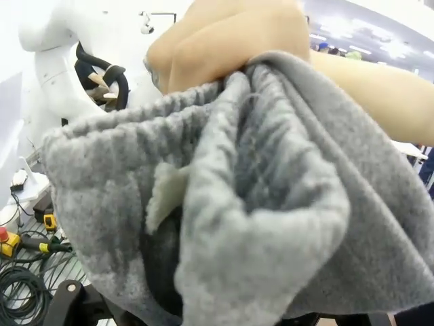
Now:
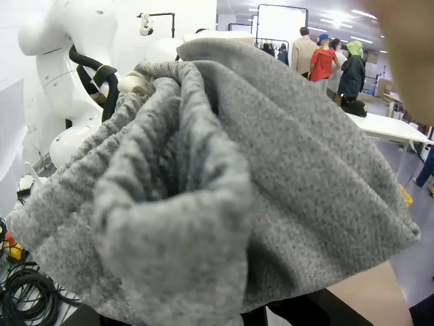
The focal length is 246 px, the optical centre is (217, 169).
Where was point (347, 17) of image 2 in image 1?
[347, 26]
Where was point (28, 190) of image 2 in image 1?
[21, 185]
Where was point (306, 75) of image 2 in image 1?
hidden
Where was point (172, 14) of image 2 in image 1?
[174, 14]
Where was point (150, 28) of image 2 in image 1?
[151, 27]
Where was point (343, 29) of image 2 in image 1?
[343, 38]
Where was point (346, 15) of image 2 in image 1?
[346, 25]
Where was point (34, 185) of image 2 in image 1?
[27, 180]
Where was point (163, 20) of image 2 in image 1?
[164, 19]
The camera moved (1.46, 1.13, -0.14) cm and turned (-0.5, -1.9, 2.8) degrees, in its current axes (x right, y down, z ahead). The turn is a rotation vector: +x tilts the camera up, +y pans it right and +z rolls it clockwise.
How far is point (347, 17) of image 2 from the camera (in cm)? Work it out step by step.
Same point in image 1: (347, 26)
Lens distortion: too large to triangulate
Estimated depth: about 415.1 cm
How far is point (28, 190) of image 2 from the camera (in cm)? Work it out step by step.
Same point in image 1: (21, 185)
Lens distortion: too large to triangulate
Estimated depth: about 79.0 cm
